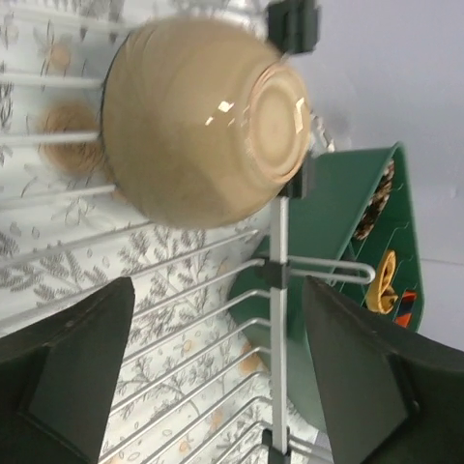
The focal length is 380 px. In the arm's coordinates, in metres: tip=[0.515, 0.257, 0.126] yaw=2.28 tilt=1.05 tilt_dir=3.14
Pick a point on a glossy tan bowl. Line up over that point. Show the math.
Glossy tan bowl: at (206, 113)
Where the gripper would land: (80, 249)
Error right in the image ≈ 0.004 m
Error up in the image ≈ 0.066 m
Image right, in the arm's axes = (cos(yaw), sin(yaw)) = (cos(2.28), sin(2.28)) = (-0.651, 0.759)
Image up, in the arm's axes = (-sin(yaw), cos(yaw)) = (-0.759, -0.651)
Move = error right · image right + error up · image up = 0.004 · (-0.651, 0.759) + 0.066 · (-0.759, -0.651) = (-0.053, -0.040) m
New position = tip + move = (0.515, 0.257) + (-0.053, -0.040) = (0.462, 0.217) m
Distance to move = √((-0.053)² + (-0.040)²) = 0.066 m
Lined up to begin with (within 0.02 m)? 0.066 ≥ 0.02, so no
